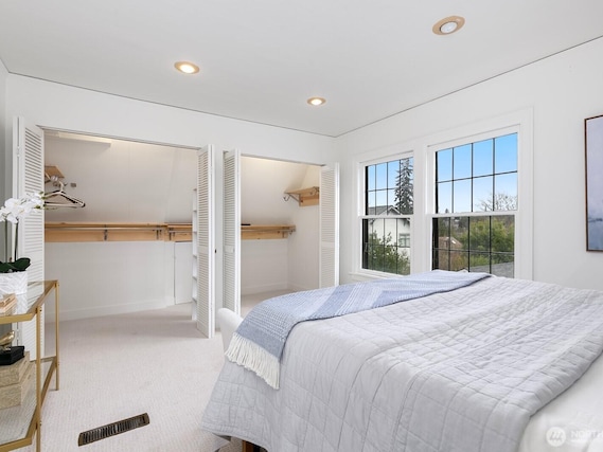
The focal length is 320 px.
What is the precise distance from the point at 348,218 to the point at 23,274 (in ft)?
11.3

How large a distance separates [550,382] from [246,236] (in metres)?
5.00

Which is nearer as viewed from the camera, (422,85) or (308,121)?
(422,85)

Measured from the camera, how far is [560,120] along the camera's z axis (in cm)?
240

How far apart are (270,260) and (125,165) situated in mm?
2820

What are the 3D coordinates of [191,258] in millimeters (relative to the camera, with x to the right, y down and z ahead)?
(-1651, 493, 4875)

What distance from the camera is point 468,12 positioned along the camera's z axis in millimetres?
1938

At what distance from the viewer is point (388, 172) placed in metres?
3.96

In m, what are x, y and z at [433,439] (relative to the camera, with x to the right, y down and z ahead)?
(0.34, 0.54, 0.82)

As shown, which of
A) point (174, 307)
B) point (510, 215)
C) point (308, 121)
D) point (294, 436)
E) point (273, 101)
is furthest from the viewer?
point (174, 307)

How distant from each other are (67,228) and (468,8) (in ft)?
15.2

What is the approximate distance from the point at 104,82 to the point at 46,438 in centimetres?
273

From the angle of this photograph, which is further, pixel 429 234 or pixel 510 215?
pixel 429 234

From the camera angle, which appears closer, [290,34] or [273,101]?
[290,34]

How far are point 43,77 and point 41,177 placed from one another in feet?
2.86

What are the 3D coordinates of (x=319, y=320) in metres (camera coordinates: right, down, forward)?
(0.08, 0.40, 1.38)

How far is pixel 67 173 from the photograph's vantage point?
397cm

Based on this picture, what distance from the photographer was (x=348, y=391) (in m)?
1.05

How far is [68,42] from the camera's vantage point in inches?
91.4

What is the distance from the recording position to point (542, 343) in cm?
110

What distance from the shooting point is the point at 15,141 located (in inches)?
99.9

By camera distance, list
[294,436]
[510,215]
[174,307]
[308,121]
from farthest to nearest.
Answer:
1. [174,307]
2. [308,121]
3. [510,215]
4. [294,436]

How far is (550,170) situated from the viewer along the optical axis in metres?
2.45
